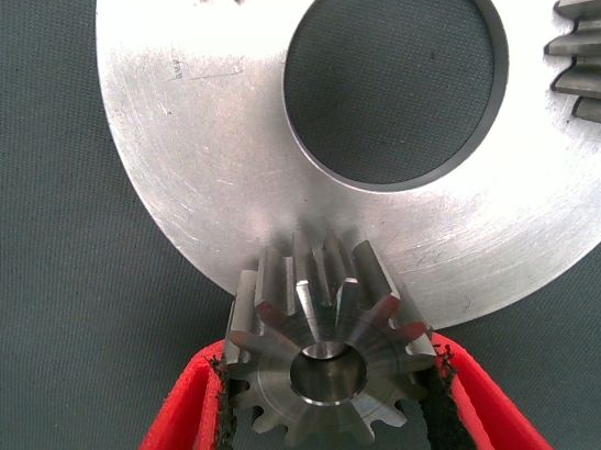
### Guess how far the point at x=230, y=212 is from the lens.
about 10.8 centimeters

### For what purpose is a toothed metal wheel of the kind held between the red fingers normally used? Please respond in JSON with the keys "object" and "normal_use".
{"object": "gear", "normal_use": "transmitting rotation and torque by meshing with other toothed parts"}

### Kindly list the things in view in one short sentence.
In view are a toothed metal gear, a round metal plate with a hole, part of another toothed metal part, red gripper fingers and a dark textured surface.

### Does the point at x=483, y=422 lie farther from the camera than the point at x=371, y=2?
no

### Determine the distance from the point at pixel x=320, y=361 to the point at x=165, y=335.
about 6.3 centimeters

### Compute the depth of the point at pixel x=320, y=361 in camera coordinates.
about 8.9 centimeters

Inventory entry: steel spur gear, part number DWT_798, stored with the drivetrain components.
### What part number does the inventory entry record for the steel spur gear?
The recorded part number is DWT_798.

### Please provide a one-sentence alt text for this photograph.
A red-fingered gripper holds a metal gear beside a flat, round metal plate with a circular hole, on a dark textured surface.

